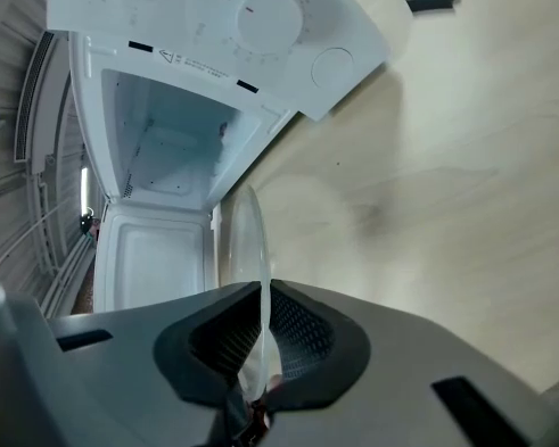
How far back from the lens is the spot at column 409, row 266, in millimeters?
Around 106mm.
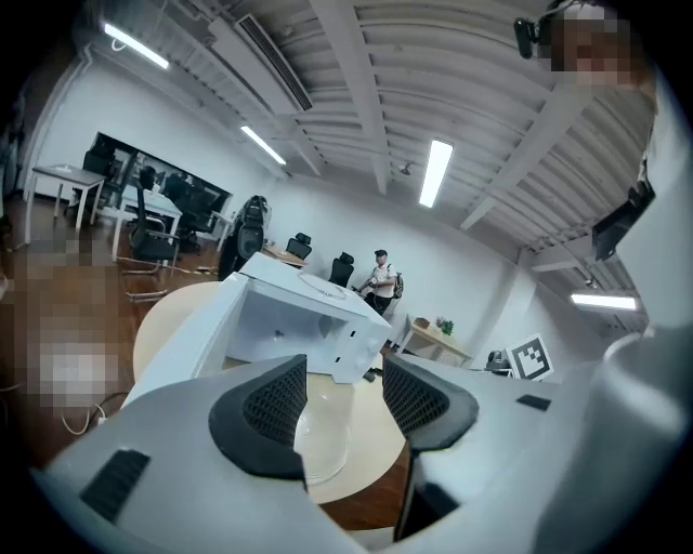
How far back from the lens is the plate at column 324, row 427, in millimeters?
Around 312mm.
